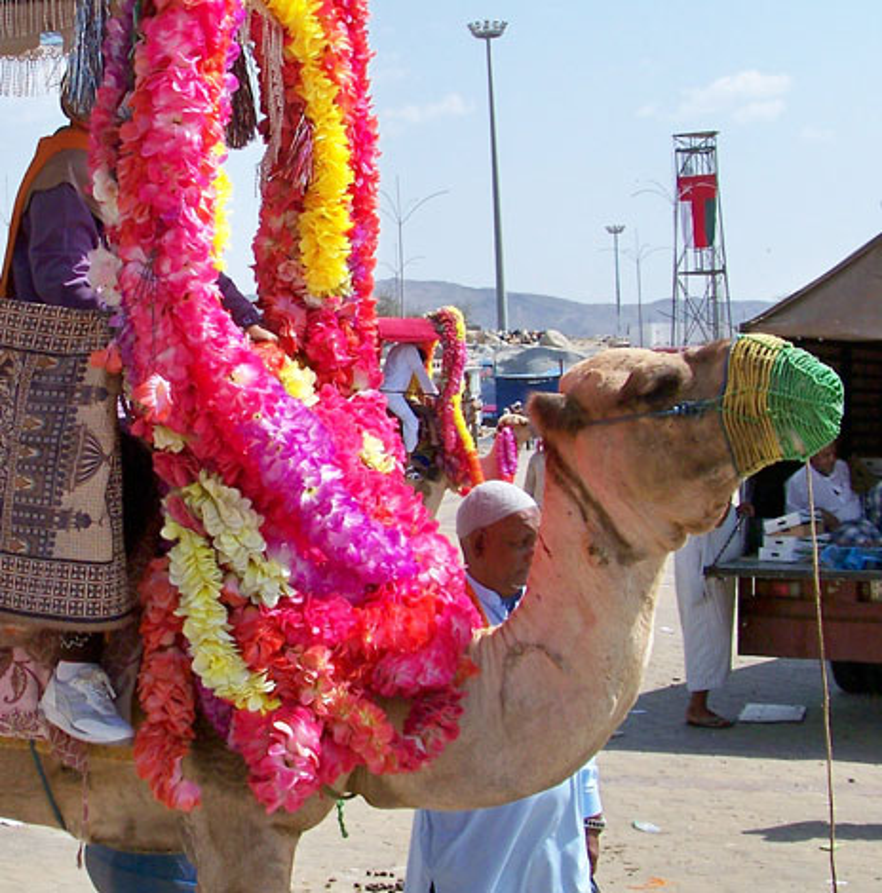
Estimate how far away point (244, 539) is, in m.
3.697
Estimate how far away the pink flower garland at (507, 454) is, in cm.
1072.7
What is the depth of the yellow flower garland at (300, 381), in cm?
418.4
